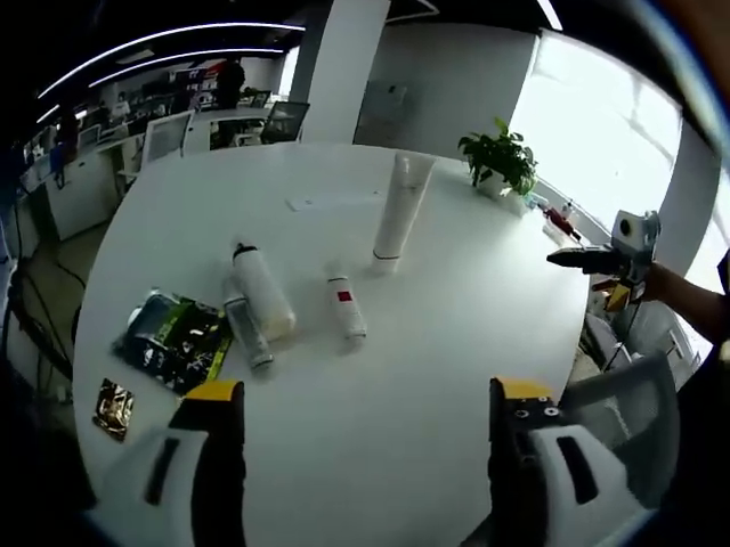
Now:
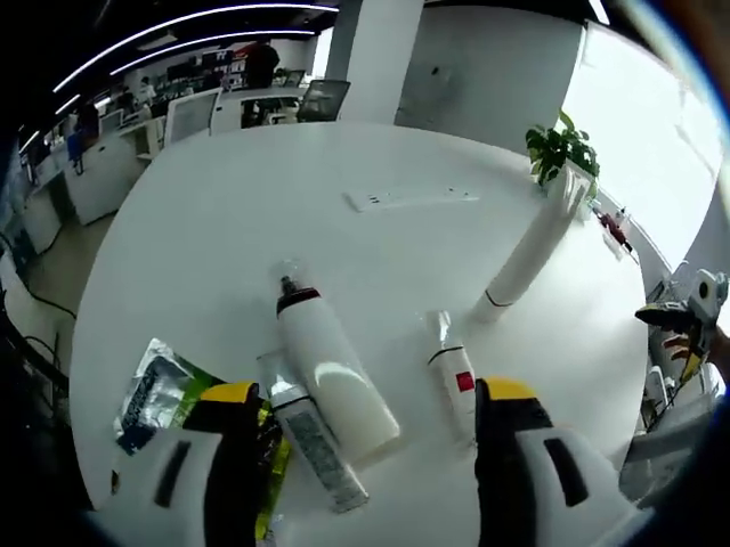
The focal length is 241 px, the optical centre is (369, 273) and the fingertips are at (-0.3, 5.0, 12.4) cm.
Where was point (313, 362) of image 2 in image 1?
[248, 281]
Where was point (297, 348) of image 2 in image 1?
[240, 275]
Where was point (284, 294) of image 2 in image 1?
[237, 249]
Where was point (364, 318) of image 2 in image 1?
[286, 269]
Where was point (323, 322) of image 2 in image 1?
[256, 262]
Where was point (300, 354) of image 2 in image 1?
[242, 278]
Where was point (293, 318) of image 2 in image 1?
[240, 261]
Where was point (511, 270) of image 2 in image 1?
[380, 228]
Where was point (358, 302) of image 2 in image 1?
[284, 261]
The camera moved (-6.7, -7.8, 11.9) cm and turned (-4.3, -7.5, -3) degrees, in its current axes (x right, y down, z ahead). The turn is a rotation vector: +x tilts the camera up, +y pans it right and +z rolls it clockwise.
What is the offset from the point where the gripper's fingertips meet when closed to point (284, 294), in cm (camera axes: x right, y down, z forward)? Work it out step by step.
Match in image 1: (237, 249)
Lens distortion: too large to triangulate
Depth: about 18.6 cm
Right of the camera: about -6.8 cm
Down from the camera: about 1.7 cm
From the fingertips = (right, down, depth) - fingertips = (-6.8, 1.7, 18.6) - (-0.3, 5.0, 12.4) = (-6.5, -3.3, 6.2) cm
Is that point where the fingertips would close? no
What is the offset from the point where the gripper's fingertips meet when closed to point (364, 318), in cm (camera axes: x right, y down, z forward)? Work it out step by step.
Match in image 1: (286, 269)
Lens distortion: small
Corrected for the turn = (286, 269) rotated by (4.3, 7.5, 3) degrees = (320, 248)
Shift in y = 248 - 318 = -70 px
Pixels from centre = 248 - 273 = -25 px
Depth = (focal length * move down - pixels from centre * move ahead) / shift = (241 * (-7.8) - (-25) * 11.9) / (-70) = (-1879.8 - (-297.5)) / (-70) = -1582.3 / (-70) = 22.6 cm
Right of the camera = (x - centre x) * depth / focal length = (364 - 369) * 22.6 / 241 = -0.5 cm
Down from the camera = (y - centre y) * depth / focal length = (318 - 273) * 22.6 / 241 = 4.2 cm
From the fingertips = (right, down, depth) - fingertips = (-0.5, 4.2, 22.6) - (-0.3, 5.0, 12.4) = (-0.2, -0.8, 10.2) cm
Is that point where the fingertips would close? no
